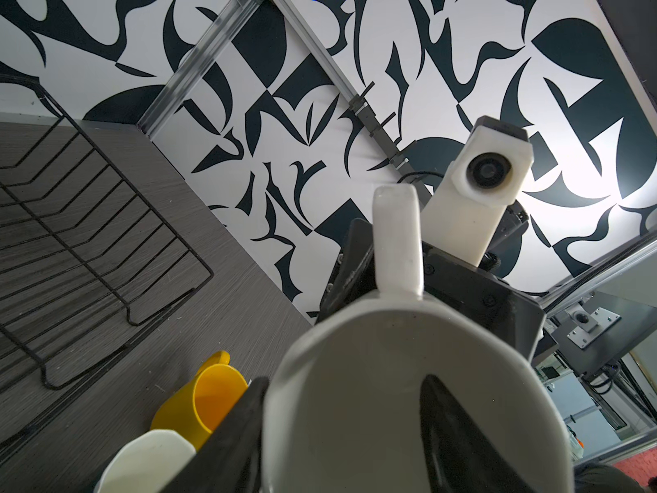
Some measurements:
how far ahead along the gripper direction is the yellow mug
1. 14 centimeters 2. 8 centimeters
1
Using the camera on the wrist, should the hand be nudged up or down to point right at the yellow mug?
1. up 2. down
2
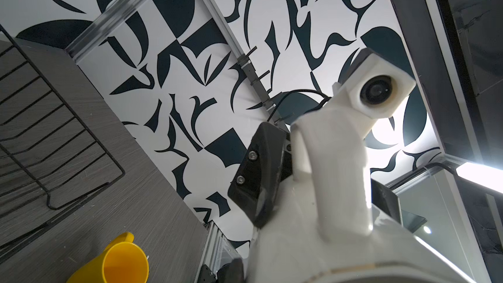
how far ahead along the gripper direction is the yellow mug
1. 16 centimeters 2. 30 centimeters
1
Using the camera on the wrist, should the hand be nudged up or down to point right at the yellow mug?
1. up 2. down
2
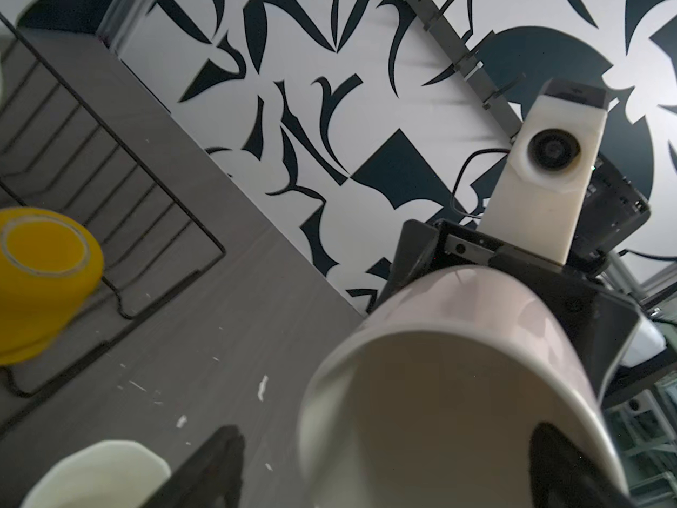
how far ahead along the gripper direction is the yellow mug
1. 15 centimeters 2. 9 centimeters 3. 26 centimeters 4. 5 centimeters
1
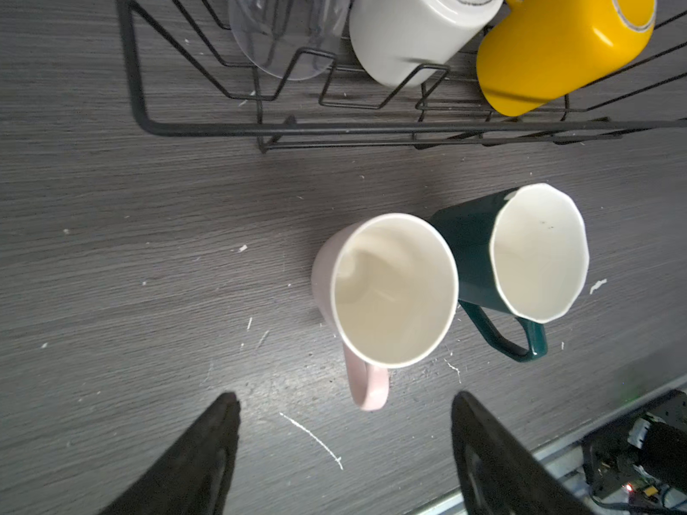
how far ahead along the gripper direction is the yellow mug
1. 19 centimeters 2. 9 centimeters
1
